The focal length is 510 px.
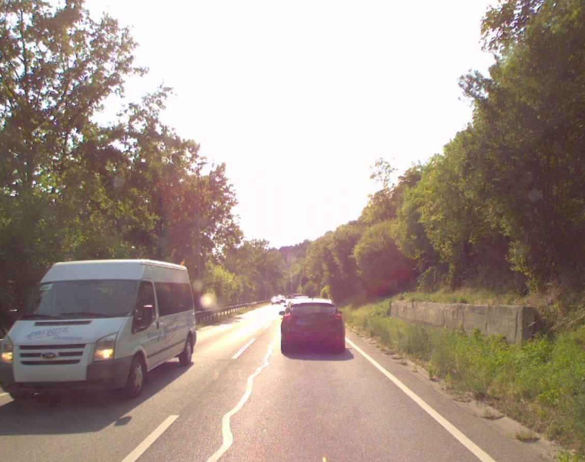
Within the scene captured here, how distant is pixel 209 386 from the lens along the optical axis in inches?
325

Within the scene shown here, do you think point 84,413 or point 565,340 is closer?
point 84,413

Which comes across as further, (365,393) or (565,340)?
(565,340)

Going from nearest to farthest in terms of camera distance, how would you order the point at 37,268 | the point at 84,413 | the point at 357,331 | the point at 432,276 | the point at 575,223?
the point at 84,413 < the point at 575,223 < the point at 37,268 < the point at 357,331 < the point at 432,276

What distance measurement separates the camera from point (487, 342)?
1182 centimetres

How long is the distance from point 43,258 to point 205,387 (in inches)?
503

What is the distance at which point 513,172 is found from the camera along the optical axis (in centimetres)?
1233

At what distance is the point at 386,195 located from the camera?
48344 millimetres

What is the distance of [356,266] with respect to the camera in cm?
4287

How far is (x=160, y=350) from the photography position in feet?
31.2

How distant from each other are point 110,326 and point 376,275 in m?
32.0

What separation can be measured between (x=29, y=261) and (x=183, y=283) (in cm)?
882

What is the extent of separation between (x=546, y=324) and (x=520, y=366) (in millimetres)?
3152

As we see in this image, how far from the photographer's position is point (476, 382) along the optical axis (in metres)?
7.78

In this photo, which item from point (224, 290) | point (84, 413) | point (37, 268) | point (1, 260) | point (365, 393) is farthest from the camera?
point (224, 290)

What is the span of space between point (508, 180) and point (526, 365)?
627 cm

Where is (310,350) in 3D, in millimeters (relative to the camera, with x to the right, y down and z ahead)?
(496, 3270, 13592)

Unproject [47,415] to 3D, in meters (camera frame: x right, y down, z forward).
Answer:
(-3.21, 2.39, 6.38)

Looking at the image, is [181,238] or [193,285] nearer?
[193,285]

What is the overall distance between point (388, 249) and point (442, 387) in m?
29.1

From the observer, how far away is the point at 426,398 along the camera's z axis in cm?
700

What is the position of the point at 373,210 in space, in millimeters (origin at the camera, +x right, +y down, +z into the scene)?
(7789, -1813, 49158)

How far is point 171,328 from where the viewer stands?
10028 mm
